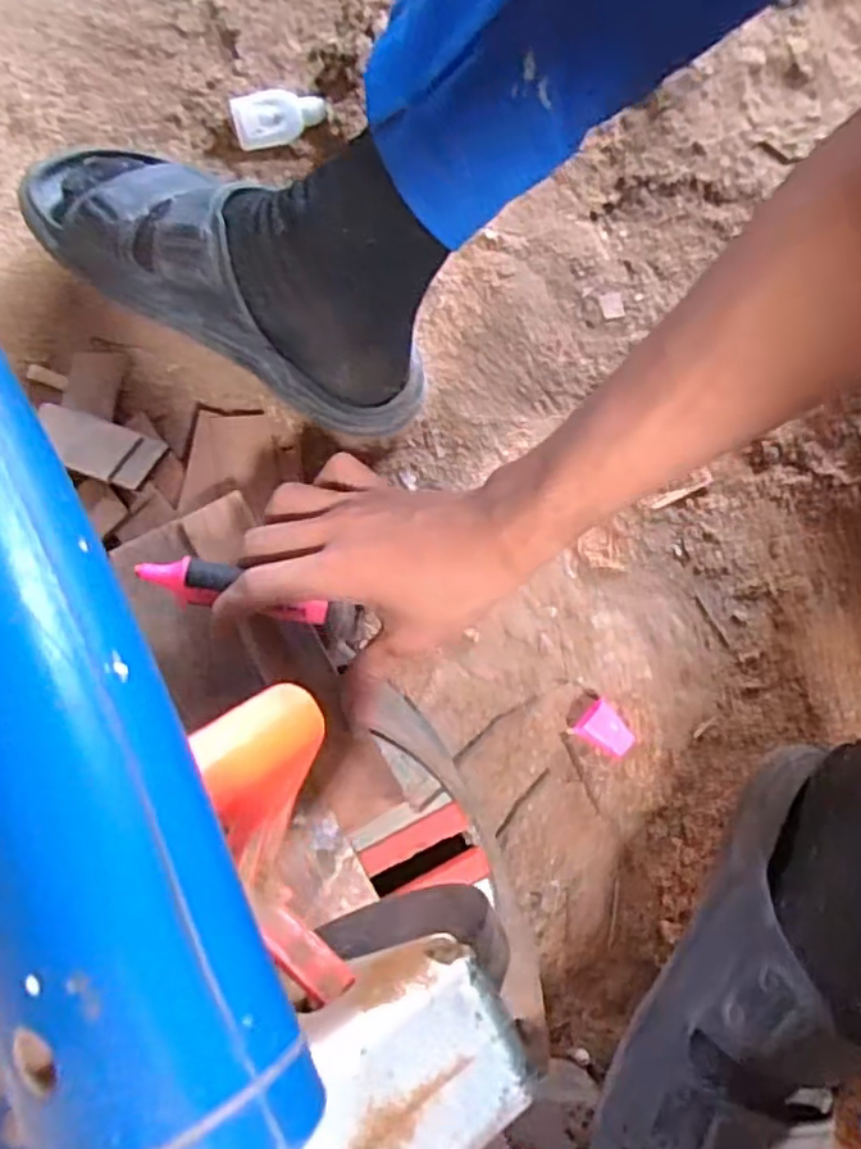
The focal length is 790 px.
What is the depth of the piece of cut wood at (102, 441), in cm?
48.8
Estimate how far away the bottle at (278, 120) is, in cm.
56.7
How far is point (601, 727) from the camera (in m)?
0.487
